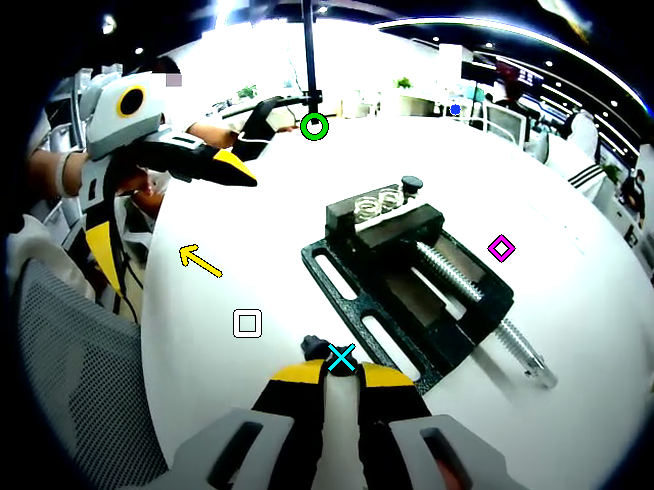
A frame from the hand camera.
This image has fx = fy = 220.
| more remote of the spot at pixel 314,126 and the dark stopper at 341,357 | The spot at pixel 314,126. |
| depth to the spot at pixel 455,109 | 100 inches. |
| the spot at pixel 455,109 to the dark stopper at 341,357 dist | 157 inches. |
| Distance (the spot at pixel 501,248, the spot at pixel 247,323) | 10 inches. |
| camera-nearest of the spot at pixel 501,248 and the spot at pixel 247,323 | The spot at pixel 247,323. |
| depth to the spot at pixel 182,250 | 8 inches. |
